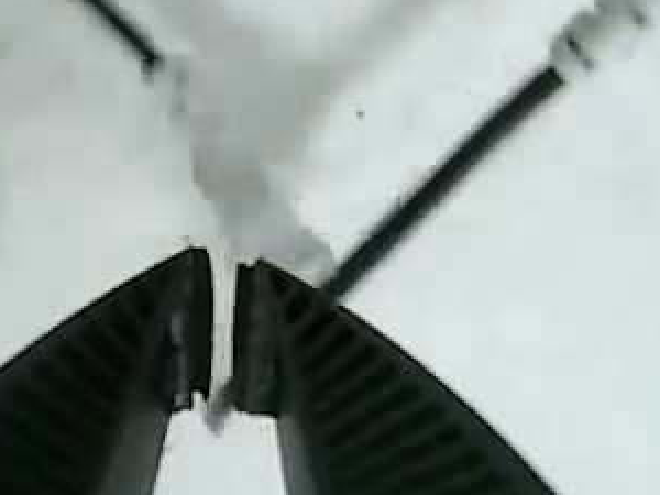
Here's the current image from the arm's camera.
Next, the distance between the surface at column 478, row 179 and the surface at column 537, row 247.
1.7 cm
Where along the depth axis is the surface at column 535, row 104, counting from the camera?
14.5 cm
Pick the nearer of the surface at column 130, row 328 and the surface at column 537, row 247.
the surface at column 130, row 328
